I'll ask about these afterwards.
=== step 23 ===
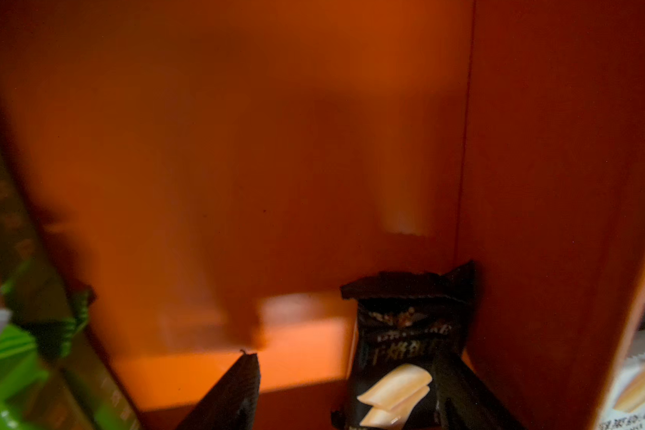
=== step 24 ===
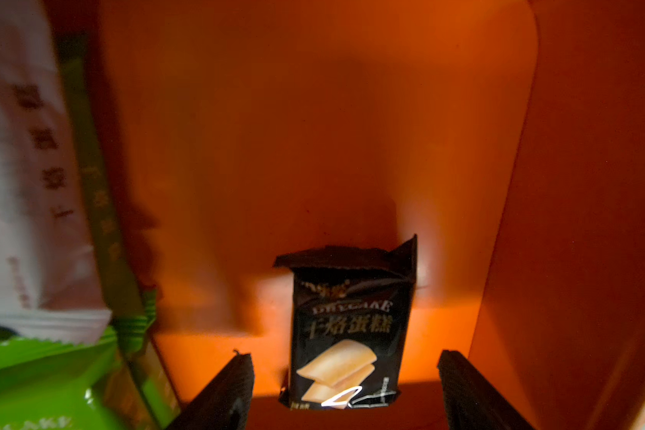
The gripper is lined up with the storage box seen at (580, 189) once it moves 6.3 cm right and 6.3 cm up.
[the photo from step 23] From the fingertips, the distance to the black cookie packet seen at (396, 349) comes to 1.9 cm.
